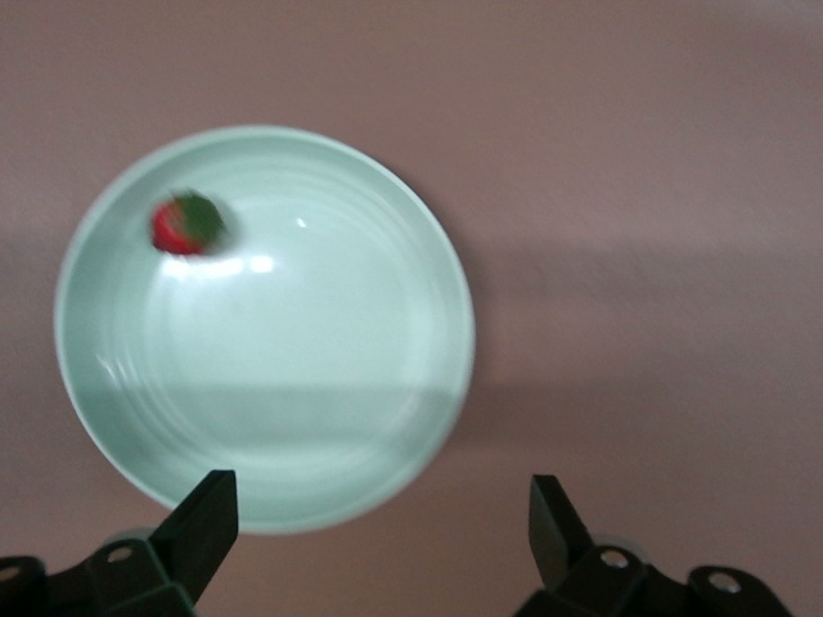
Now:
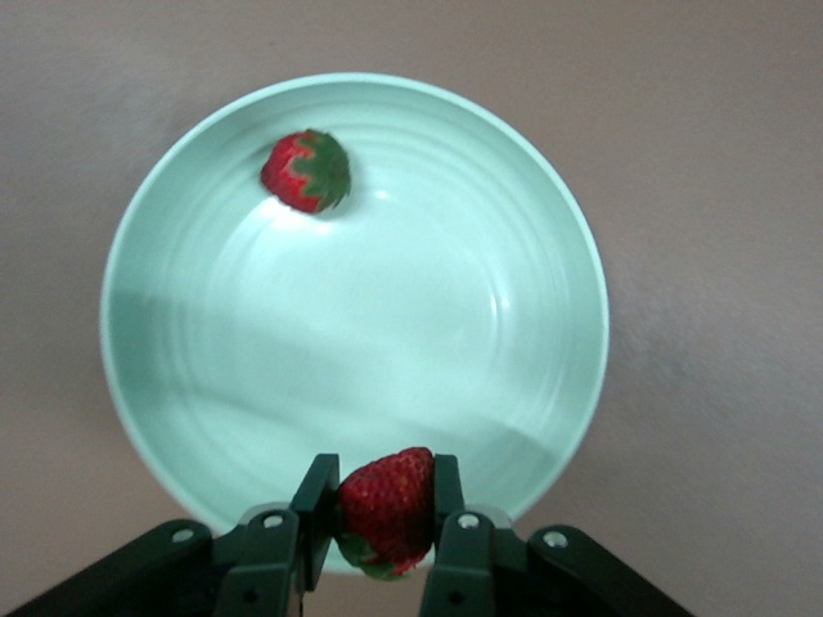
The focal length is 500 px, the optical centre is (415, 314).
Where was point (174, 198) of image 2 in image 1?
[93, 282]
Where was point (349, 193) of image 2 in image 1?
[227, 230]
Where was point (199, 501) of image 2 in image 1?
hidden
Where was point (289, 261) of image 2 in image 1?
[202, 298]
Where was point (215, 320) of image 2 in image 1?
[162, 365]
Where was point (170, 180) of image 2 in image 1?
[84, 270]
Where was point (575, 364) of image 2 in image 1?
[444, 294]
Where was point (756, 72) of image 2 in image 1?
[498, 27]
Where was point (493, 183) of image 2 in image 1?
[330, 182]
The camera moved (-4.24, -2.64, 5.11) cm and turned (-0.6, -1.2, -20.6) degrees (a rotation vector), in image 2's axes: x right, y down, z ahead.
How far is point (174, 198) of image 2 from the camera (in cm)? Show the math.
In image 1: (93, 282)
Lens distortion: small
With the camera's turn undone = (93, 282) rotated by (0.6, 1.2, 20.6) degrees = (139, 169)
Shift in x = 139 − 174 = -35 px
Pixels from centre = 139 − 415 = -276 px
Depth = (focal length × move right − pixels from centre × move ahead) ÷ shift = (500 × (-4.24) − (-276) × 5.11) ÷ (-35) = (-2120 − (-1410.36)) ÷ (-35) = -709.64 ÷ (-35) = 20.3 cm
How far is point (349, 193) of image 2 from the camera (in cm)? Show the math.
In image 1: (227, 230)
Lens distortion: small
With the camera's turn undone = (227, 230) rotated by (0.6, 1.2, 20.6) degrees = (280, 167)
Shift in x = 280 − 349 = -69 px
Pixels from centre = 280 − 415 = -135 px
Depth = (focal length × move right − pixels from centre × move ahead) ÷ shift = (500 × (-4.24) − (-135) × 5.11) ÷ (-69) = (-2120 − (-689.85)) ÷ (-69) = -1430.15 ÷ (-69) = 20.7 cm
